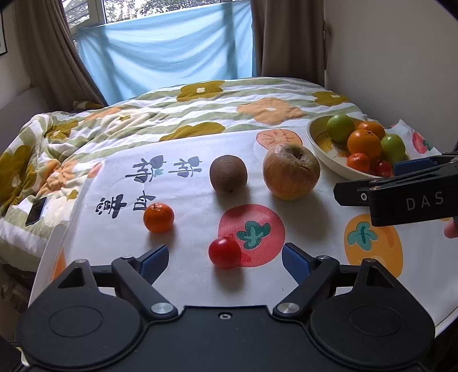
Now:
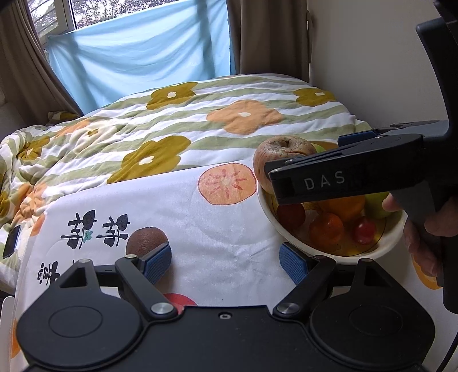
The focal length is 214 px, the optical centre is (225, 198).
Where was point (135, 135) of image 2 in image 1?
[169, 122]
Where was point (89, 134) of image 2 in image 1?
[121, 119]
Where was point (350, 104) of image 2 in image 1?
[362, 107]
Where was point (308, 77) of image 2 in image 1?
[323, 82]
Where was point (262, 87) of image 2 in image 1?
[284, 88]
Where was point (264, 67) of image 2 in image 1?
[284, 72]
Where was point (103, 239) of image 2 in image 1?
[175, 173]
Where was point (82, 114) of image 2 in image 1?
[107, 104]
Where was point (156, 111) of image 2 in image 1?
[187, 103]
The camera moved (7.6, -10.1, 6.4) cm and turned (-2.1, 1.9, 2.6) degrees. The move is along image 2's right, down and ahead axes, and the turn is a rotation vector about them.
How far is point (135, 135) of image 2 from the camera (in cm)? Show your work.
Match in image 1: (169, 122)
Lens distortion: too large to triangulate
Depth by eye: about 79.9 cm
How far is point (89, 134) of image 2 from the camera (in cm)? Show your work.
Match in image 1: (121, 119)
Lens distortion: too large to triangulate
Depth by eye: about 83.3 cm
